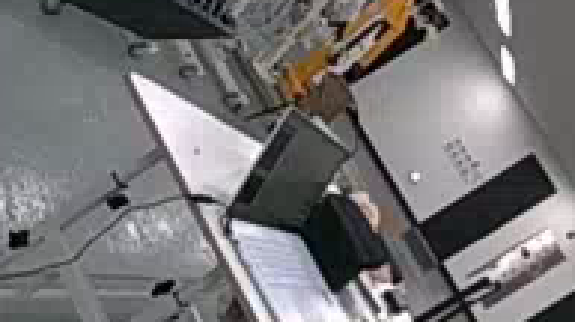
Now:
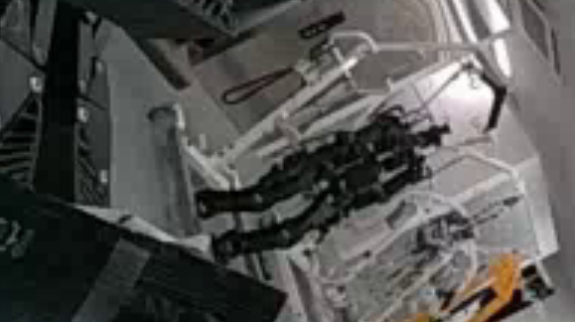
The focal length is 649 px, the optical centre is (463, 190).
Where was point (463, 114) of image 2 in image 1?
out of view
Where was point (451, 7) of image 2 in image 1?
out of view
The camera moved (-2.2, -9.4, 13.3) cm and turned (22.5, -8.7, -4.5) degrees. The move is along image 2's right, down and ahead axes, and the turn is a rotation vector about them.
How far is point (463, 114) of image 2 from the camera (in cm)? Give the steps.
Same point in image 1: out of view, so can't triangulate
Depth ≈ 583.8 cm
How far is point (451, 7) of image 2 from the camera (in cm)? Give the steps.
Same point in image 1: out of view, so can't triangulate
Depth ≈ 588.6 cm
